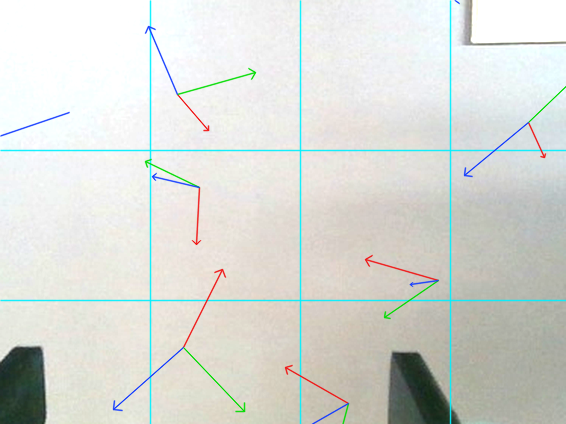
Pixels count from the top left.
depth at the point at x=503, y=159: 64.8 centimeters.
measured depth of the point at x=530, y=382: 71.7 centimeters.
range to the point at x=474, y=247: 67.1 centimeters.
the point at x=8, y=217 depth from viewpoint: 62.9 centimeters.
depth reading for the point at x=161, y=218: 64.0 centimeters.
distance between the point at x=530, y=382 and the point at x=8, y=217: 62.7 centimeters.
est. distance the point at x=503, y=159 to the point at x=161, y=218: 37.9 centimeters.
